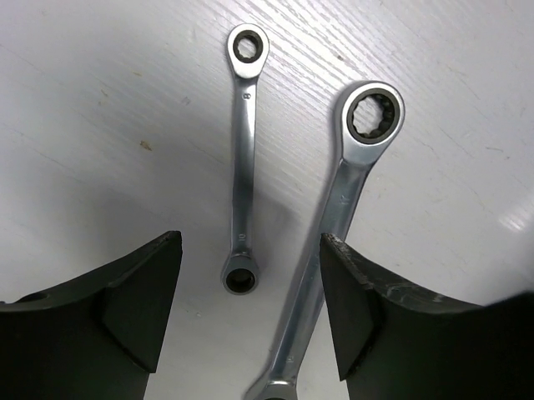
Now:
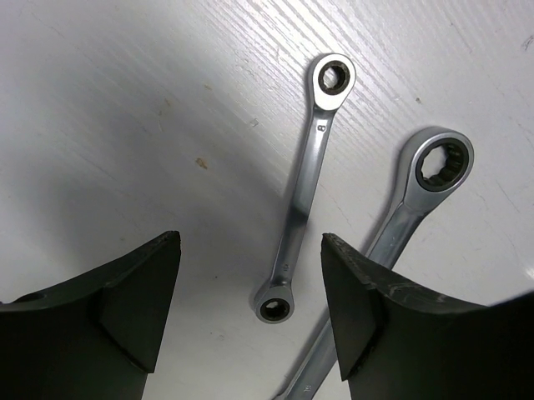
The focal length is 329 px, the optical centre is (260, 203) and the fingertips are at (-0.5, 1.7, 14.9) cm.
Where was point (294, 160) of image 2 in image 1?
[229, 131]
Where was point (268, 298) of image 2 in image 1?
[231, 269]
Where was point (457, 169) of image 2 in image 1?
[391, 119]
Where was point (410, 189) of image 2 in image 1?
[347, 145]
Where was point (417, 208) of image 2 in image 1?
[361, 164]
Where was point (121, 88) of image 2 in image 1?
[61, 86]
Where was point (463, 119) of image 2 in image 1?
[389, 70]
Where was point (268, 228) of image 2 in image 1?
[219, 200]
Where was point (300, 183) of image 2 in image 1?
[239, 152]
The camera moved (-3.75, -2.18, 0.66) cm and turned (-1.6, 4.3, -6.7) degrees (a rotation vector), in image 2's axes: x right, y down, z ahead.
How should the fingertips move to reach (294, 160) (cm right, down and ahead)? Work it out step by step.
Same point in image 1: (229, 131)
Lens distortion: small
Corrected for the turn = (229, 131) rotated by (1.6, -4.3, 6.7) degrees = (213, 116)
Parallax in x = 213 - 294 = -81 px
Pixels from centre = 213 - 260 = -47 px
Depth = (focal length * move right - pixels from centre * move ahead) / parallax = (329 * (-3.75) - (-47) * 0.66) / (-81) = (-1233.75 - (-31.02)) / (-81) = -1202.73 / (-81) = 14.8 cm
Right of the camera = (x - centre x) * depth / focal length = (294 - 260) * 14.8 / 329 = 1.5 cm
Down from the camera = (y - centre y) * depth / focal length = (160 - 203) * 14.8 / 329 = -1.9 cm
From the fingertips = (right, down, depth) - fingertips = (1.5, -1.9, 14.8) - (-0.5, 1.7, 14.9) = (2.0, -3.6, -0.1) cm
If I closed now, would that point be between the fingertips? no
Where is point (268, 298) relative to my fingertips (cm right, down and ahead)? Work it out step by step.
Same point in image 1: (231, 269)
Lens distortion: small
Corrected for the turn = (231, 269) rotated by (1.6, -4.3, 6.7) degrees = (199, 255)
Parallax in x = 199 - 268 = -69 px
Pixels from centre = 199 - 260 = -61 px
Depth = (focal length * move right - pixels from centre * move ahead) / parallax = (329 * (-3.75) - (-61) * 0.66) / (-69) = (-1233.75 - (-40.26)) / (-69) = -1193.49 / (-69) = 17.3 cm
Right of the camera = (x - centre x) * depth / focal length = (268 - 260) * 17.3 / 329 = 0.4 cm
Down from the camera = (y - centre y) * depth / focal length = (298 - 203) * 17.3 / 329 = 5.0 cm
From the fingertips = (right, down, depth) - fingertips = (0.4, 5.0, 17.3) - (-0.5, 1.7, 14.9) = (0.9, 3.3, 2.4) cm
If I closed now, would that point be between the fingertips? no
